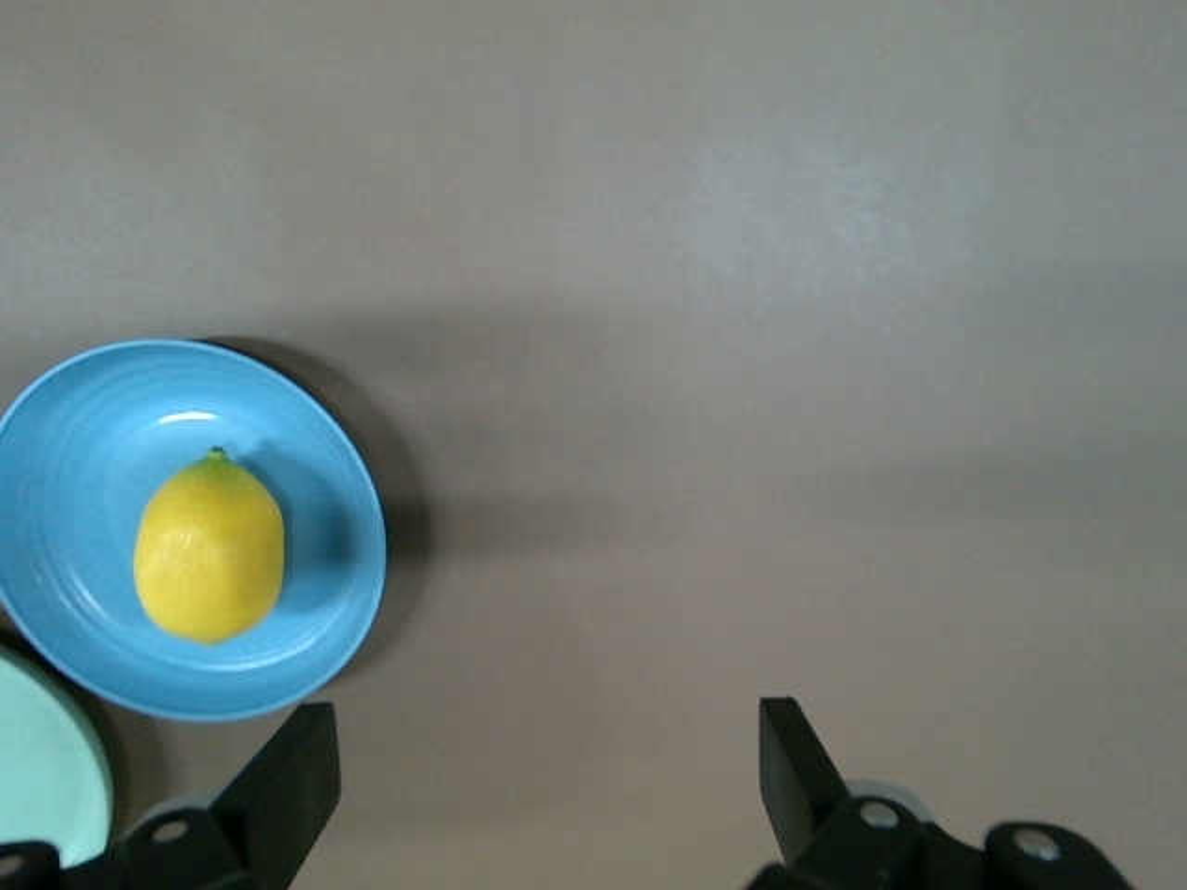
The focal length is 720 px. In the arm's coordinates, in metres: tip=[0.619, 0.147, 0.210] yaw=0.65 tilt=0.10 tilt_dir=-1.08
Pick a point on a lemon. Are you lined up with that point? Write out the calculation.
Lemon: pixel (210, 551)
Spot straight below the gripper: (578, 475)
Gap right in the picture ≈ -0.161 m
Gap up in the picture ≈ -0.017 m
Picture right, in the arm's axes = (cos(yaw), sin(yaw)) = (cos(0.65), sin(0.65)) = (0.796, 0.605)
Picture up, in the arm's axes = (-sin(yaw), cos(yaw)) = (-0.605, 0.796)
Move = gap right × picture right + gap up × picture up = -0.161 × (0.796, 0.605) + (-0.017) × (-0.605, 0.796) = (-0.118, -0.111) m
Goal = tip + move = (0.619, 0.147) + (-0.118, -0.111) = (0.501, 0.036) m
Length of the move = √((-0.118)² + (-0.111)²) = 0.162 m
Lined up (within 0.02 m)? 0.162 ≥ 0.02, so no
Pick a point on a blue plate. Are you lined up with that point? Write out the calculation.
Blue plate: pixel (93, 427)
Spot straight below the gripper: (578, 475)
Gap right in the picture ≈ -0.240 m
Gap up in the picture ≈ 0.032 m
Picture right, in the arm's axes = (cos(yaw), sin(yaw)) = (cos(0.65), sin(0.65)) = (0.796, 0.605)
Picture up, in the arm's axes = (-sin(yaw), cos(yaw)) = (-0.605, 0.796)
Move = gap right × picture right + gap up × picture up = -0.240 × (0.796, 0.605) + 0.032 × (-0.605, 0.796) = (-0.210, -0.120) m
Goal = tip + move = (0.619, 0.147) + (-0.210, -0.120) = (0.409, 0.027) m
Length of the move = √((-0.210)² + (-0.120)²) = 0.242 m
Lined up (within 0.02 m)? 0.242 ≥ 0.02, so no
